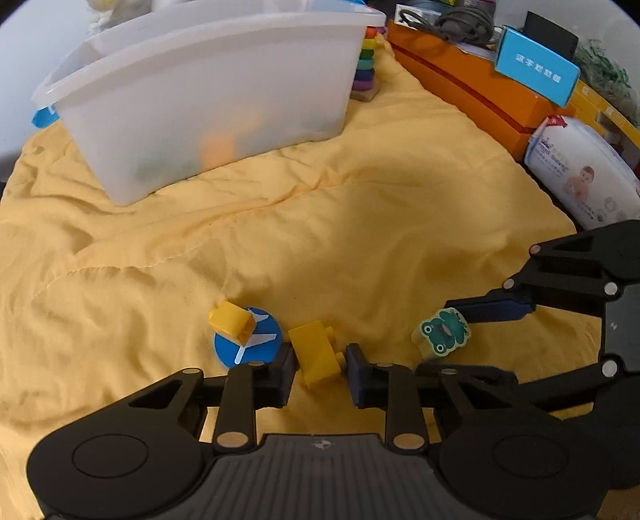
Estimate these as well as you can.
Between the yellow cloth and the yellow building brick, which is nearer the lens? The yellow building brick
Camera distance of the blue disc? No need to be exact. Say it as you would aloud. Fifteen centimetres
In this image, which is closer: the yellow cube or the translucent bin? The yellow cube
